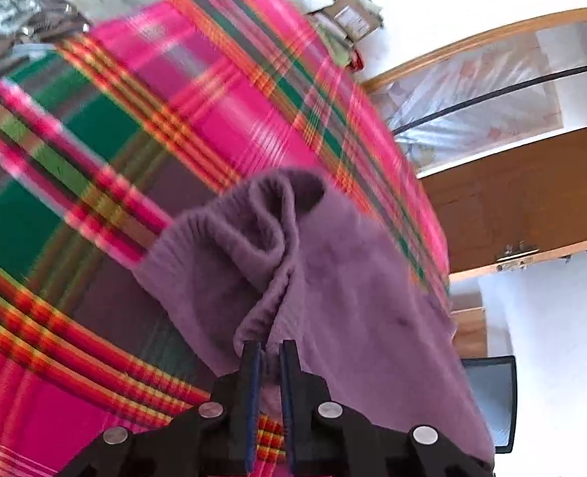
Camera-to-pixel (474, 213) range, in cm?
133.1 centimeters
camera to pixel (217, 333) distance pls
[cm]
14.7 centimeters
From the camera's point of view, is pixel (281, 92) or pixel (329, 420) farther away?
pixel (281, 92)
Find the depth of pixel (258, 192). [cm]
17.4 centimeters
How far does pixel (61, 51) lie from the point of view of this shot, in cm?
12.3 centimeters
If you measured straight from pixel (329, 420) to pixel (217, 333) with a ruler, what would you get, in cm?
9.2 centimeters
